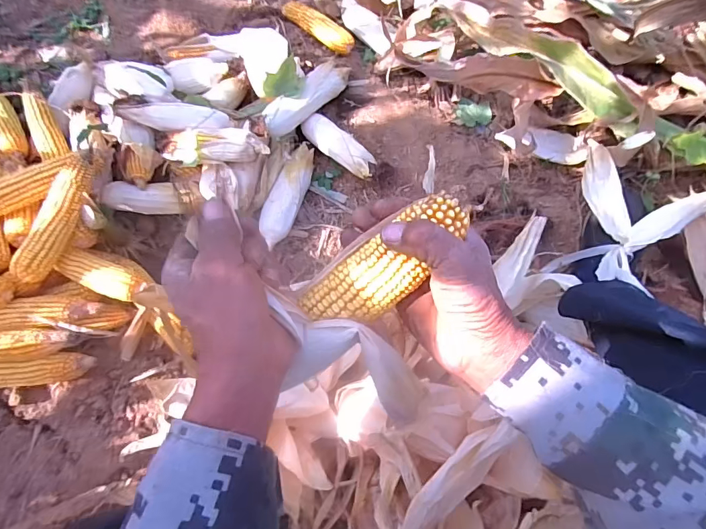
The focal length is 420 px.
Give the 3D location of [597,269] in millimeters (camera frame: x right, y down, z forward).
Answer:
(392, 7, 663)

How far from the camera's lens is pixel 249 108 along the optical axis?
0.885m

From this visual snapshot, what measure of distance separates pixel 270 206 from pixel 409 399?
575 mm

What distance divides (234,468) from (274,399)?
0.049 meters

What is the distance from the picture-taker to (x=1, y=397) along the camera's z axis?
30.40 inches

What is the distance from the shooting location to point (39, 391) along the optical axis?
783 millimetres

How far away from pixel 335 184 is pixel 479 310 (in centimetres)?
66.0

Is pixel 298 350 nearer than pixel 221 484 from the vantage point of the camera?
No

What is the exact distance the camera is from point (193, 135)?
2.633ft

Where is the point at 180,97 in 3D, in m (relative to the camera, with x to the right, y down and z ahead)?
(-0.348, -0.338, 0.864)

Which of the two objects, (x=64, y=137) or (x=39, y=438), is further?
(x=64, y=137)

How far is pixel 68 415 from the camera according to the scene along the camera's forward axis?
76.0 centimetres

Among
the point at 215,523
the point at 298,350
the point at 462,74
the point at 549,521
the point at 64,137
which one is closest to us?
the point at 215,523

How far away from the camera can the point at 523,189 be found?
32.92 inches

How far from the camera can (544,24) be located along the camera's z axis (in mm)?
899

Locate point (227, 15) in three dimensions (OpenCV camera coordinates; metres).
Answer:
(-0.281, -0.563, 0.958)

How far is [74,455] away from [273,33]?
836 millimetres

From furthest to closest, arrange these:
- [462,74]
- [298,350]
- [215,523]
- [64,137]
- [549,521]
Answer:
[64,137] > [462,74] > [549,521] > [298,350] > [215,523]

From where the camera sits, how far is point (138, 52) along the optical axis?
3.307ft

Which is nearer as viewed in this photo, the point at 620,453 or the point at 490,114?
the point at 620,453

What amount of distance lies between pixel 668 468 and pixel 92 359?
824 millimetres

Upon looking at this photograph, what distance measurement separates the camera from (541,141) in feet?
2.822

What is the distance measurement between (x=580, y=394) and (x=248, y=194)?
0.680 metres
